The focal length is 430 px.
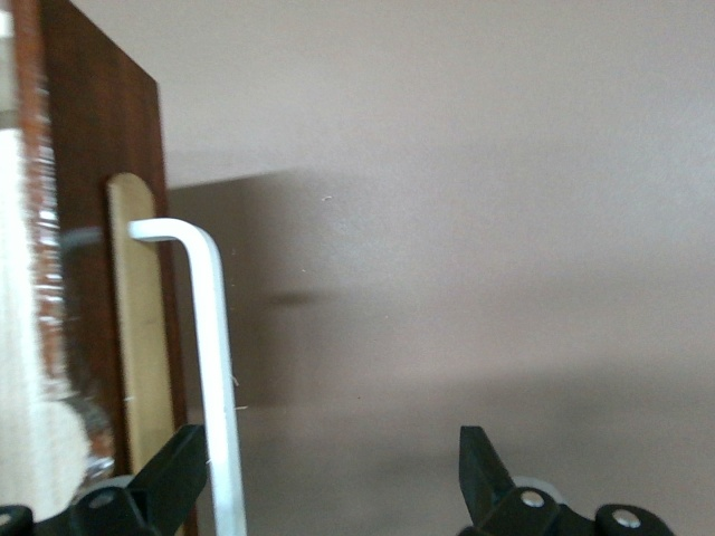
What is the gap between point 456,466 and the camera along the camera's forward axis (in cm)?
30.0

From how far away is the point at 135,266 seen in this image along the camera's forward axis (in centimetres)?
16.6

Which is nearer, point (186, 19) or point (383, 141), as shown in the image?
point (383, 141)

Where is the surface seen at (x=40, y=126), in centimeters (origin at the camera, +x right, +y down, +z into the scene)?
(-10.2, -4.7, 13.7)

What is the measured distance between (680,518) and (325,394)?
24.8 centimetres

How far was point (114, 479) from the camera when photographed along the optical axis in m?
0.138

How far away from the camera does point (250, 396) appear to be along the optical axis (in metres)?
0.318

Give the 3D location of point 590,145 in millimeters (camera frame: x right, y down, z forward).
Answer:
(158, -88, 297)

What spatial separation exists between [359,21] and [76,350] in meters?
0.292

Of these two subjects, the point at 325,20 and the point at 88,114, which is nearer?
the point at 88,114

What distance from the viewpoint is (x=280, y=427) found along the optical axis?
31.4 centimetres

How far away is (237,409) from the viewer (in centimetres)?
31.8

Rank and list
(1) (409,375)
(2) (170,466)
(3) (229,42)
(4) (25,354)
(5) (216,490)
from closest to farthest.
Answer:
(2) (170,466) → (5) (216,490) → (4) (25,354) → (1) (409,375) → (3) (229,42)

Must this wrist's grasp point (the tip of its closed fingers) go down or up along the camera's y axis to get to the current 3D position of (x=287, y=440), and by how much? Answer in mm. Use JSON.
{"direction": "down", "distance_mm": 60}

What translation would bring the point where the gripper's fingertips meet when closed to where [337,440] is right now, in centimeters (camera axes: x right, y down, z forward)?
(-0.6, 5.8, 14.5)

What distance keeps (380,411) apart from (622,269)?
193 millimetres

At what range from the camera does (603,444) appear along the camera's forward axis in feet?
0.950

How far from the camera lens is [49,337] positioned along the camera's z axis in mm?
134

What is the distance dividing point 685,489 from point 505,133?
0.266 meters

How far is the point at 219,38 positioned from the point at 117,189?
0.733 feet

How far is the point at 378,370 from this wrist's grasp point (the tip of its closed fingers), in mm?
146

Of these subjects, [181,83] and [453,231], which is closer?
[453,231]

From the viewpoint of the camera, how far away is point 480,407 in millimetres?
300

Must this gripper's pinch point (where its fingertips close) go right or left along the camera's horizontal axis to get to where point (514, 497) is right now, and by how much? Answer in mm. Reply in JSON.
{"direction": "right", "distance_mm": 48}

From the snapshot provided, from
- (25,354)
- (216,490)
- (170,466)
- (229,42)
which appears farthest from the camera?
(229,42)

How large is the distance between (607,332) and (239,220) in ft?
0.890

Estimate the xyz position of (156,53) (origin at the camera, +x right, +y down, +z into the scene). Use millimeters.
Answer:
(-160, -172, 336)
